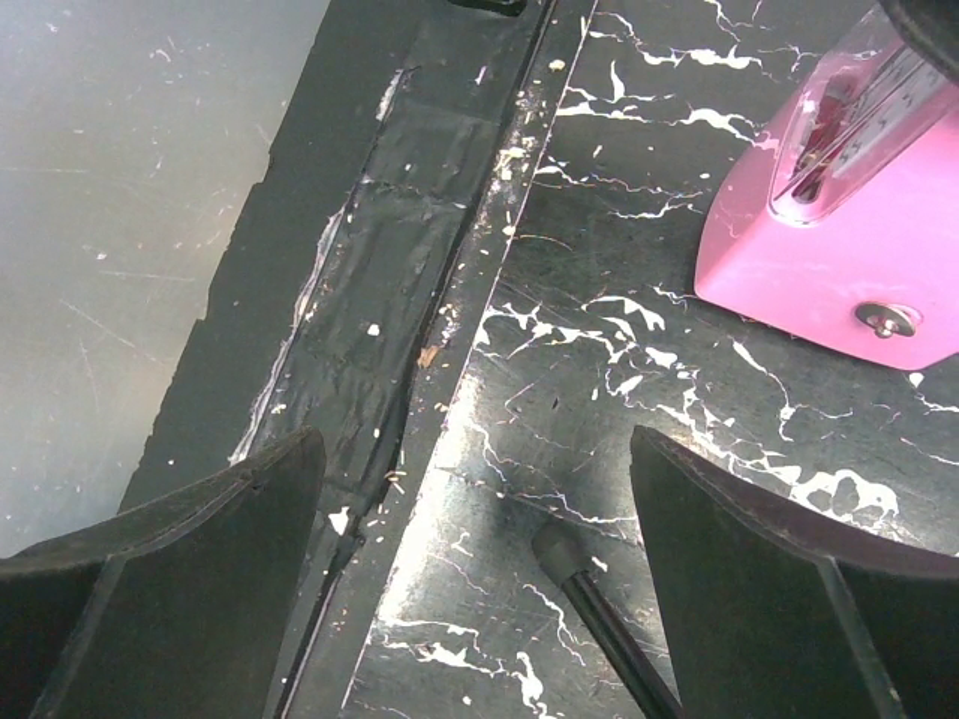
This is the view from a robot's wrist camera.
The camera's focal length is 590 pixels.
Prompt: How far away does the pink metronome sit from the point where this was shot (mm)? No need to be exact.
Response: 197 mm

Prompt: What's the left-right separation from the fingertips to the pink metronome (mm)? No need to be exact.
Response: Right by 120 mm

